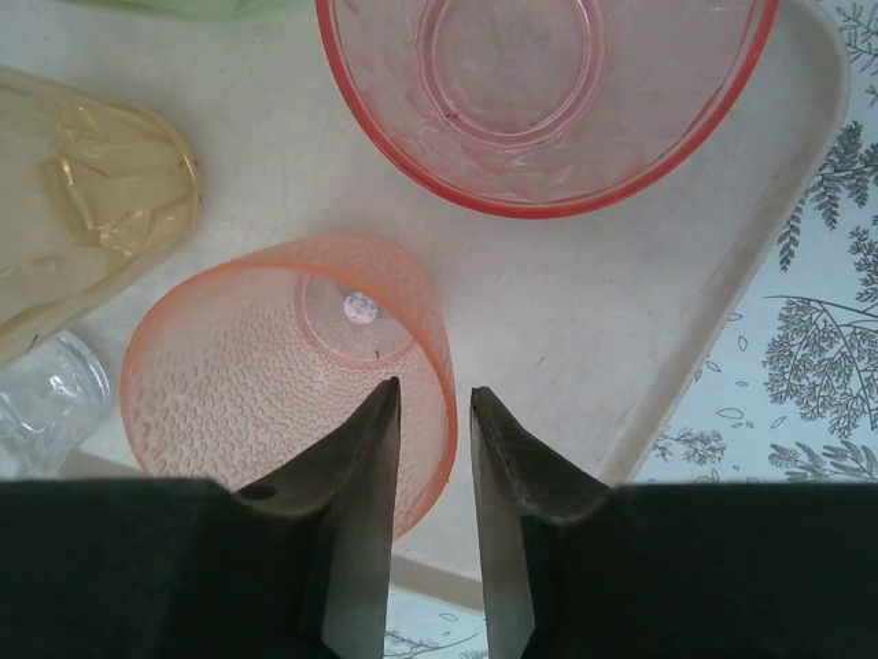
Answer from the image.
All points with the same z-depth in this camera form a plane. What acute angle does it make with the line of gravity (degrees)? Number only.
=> 69
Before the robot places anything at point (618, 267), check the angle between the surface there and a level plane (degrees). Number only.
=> 1
